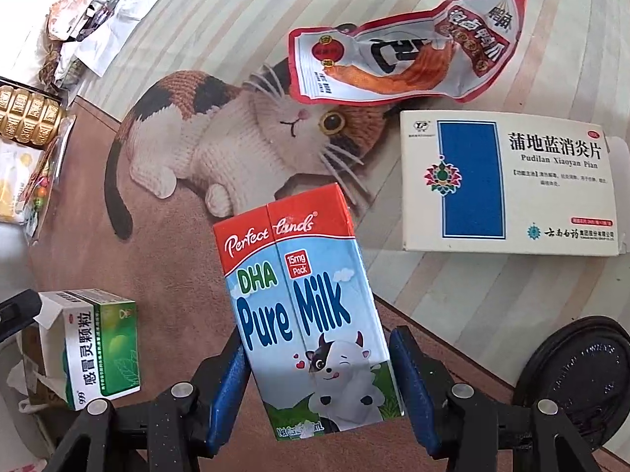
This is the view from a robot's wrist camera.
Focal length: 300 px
Is the striped cloth at <199, 27> sitting left or right of the red snack wrapper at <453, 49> in the photo?

left

The red snack wrapper doesn't move. Which direction in the frame, up or down, does the milk carton at <305, 315> have to travel to reach it?

up

if the fingers only open to 2 centimetres, is the milk carton at <305, 315> narrow enough for them? (yes/no)

no

Would getting the striped cloth at <199, 27> to the red snack wrapper involve moving it closer to the camera or farther from the camera?

closer

In the picture, would the red snack wrapper be moved right or left to get to the milk carton at <305, 315>?

left

If someone dragged the milk carton at <305, 315> to the red snack wrapper, would that drag bring the object closer to the camera or farther from it?

farther

Which direction in the image, down or up, should the striped cloth at <199, 27> be moved toward the milk carton at <305, 315>?

down

